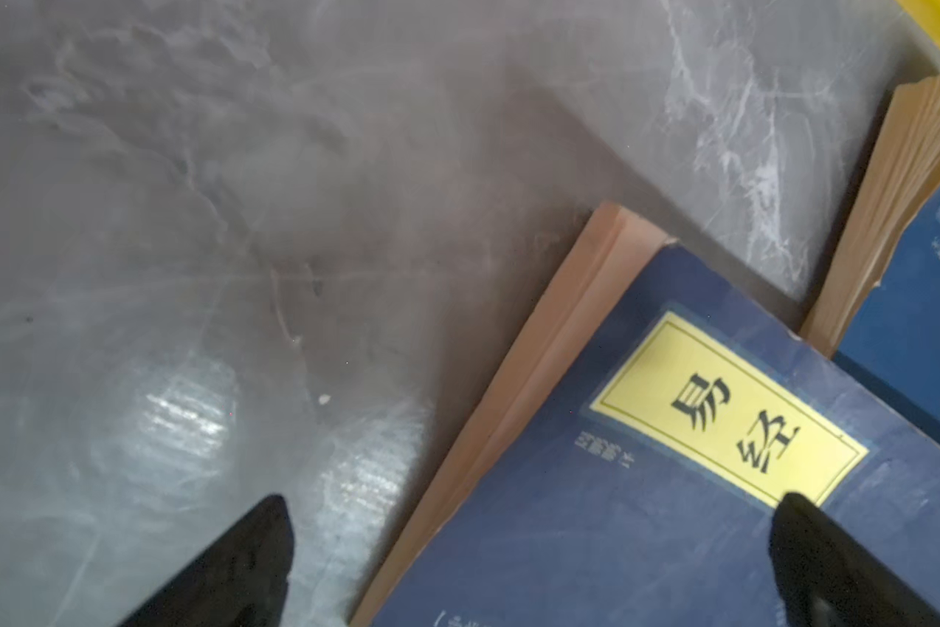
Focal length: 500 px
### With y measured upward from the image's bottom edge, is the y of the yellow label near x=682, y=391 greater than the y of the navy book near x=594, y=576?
Yes

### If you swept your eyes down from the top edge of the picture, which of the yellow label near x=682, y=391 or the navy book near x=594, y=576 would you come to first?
The yellow label

